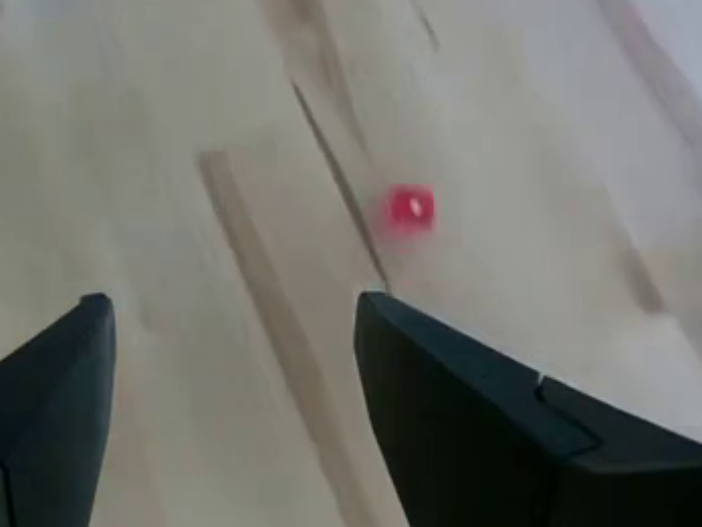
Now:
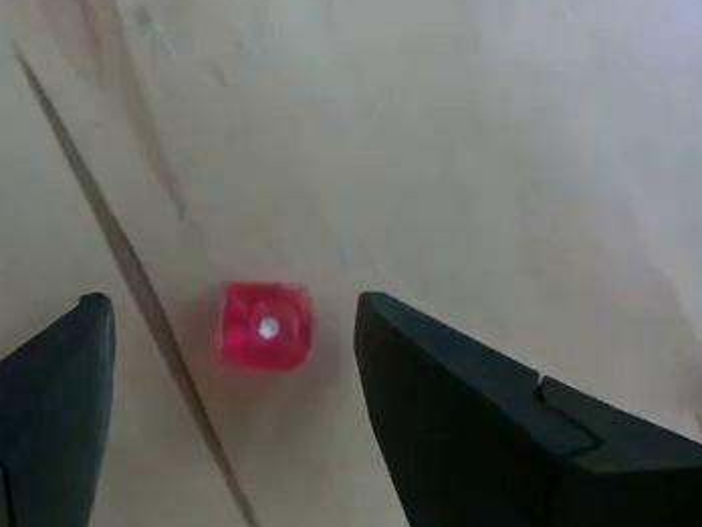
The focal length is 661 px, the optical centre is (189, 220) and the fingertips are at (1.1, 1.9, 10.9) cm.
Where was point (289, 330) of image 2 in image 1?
[428, 209]
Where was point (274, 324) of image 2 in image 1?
[420, 205]
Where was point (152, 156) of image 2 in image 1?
[355, 131]
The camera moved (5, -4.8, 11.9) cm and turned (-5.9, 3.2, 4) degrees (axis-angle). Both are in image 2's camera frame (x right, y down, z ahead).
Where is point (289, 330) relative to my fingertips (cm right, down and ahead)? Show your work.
In image 1: (428, 209)
Lens distortion: small
With the camera's turn undone = (428, 209) rotated by (5.9, -3.2, -4) degrees = (385, 126)
Parallax in y = 126 - 330 = -204 px
Pixels from centre = 126 - 220 = -94 px
Depth = (focal length × move down - pixels from centre × move ahead) / parallax = (661 × (-4.8) - (-94) × 11.9) / (-204) = (-3172.8 - (-1118.6)) / (-204) = -2054.2 / (-204) = 10.1 cm
Right of the camera = (x - centre x) × depth / focal length = (289 - 189) × 10.1 / 661 = 1.5 cm
Down from the camera = (y - centre y) × depth / focal length = (330 - 220) × 10.1 / 661 = 1.7 cm
From the fingertips = (right, down, depth) - fingertips = (1.5, 1.7, 10.1) - (1.1, 1.9, 10.9) = (0.4, -0.2, -0.8) cm
Between the fingers? yes
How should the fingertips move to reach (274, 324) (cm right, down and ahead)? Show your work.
In image 1: (420, 205)
Lens distortion: small
With the camera's turn undone = (420, 205) rotated by (5.9, -3.2, -4) degrees = (377, 123)
Parallax in y = 123 - 324 = -201 px
Pixels from centre = 123 - 220 = -97 px
Depth = (focal length × move down - pixels from centre × move ahead) / parallax = (661 × (-4.8) - (-97) × 11.9) / (-201) = (-3172.8 - (-1154.3)) / (-201) = -2018.5 / (-201) = 10.0 cm
Right of the camera = (x - centre x) × depth / focal length = (274 - 189) × 10.0 / 661 = 1.3 cm
Down from the camera = (y - centre y) × depth / focal length = (324 - 220) × 10.0 / 661 = 1.6 cm
From the fingertips = (right, down, depth) - fingertips = (1.3, 1.6, 10.0) - (1.1, 1.9, 10.9) = (0.2, -0.3, -0.9) cm
Between the fingers? yes
